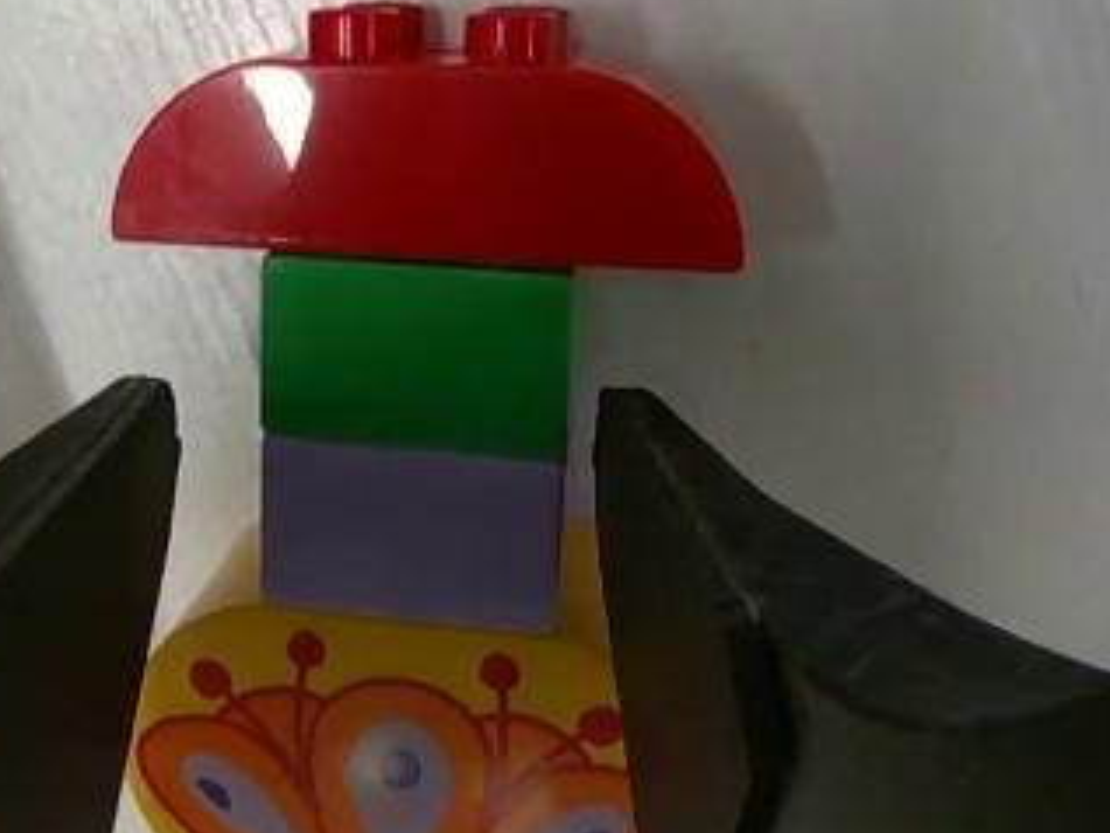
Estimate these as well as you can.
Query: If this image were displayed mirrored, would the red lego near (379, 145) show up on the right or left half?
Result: Right.
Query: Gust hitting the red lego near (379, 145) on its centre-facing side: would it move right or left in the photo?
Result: Left.
